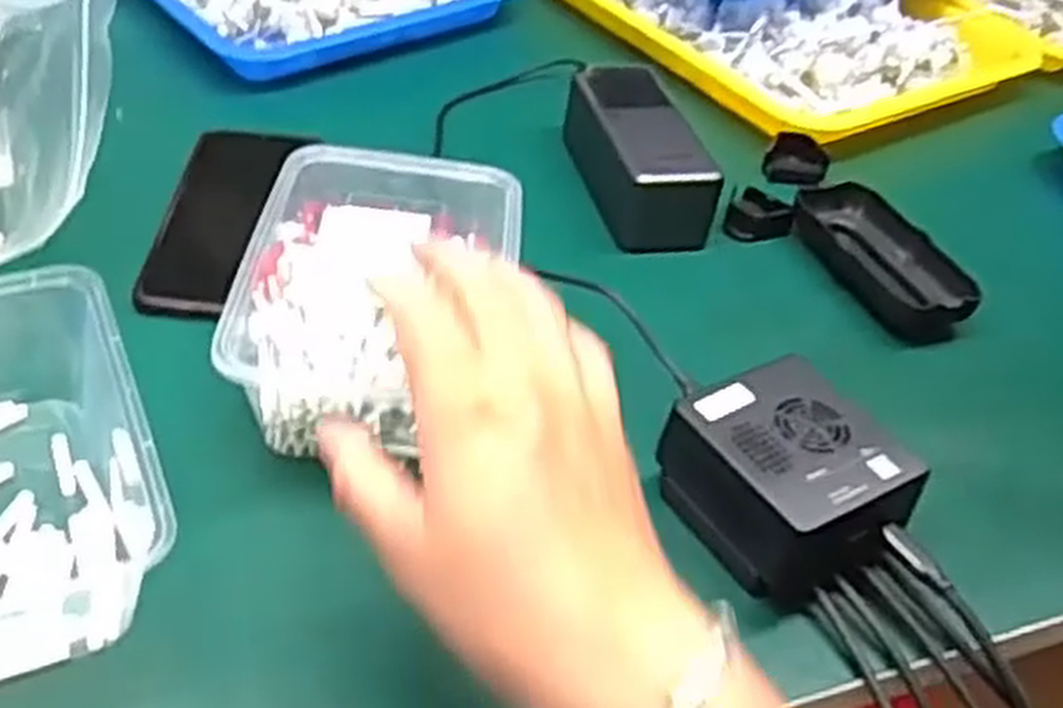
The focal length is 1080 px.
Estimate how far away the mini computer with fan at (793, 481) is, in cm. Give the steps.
Edge pixels: (701, 391), (870, 560)
Real size ≈ 9.8 cm
Apparent size = √((870 − 701)² + (560 − 391)²) = 239 px
Depth = focal length × real size / apparent size = 1080 × 9.8 / 239 = 44.3 cm
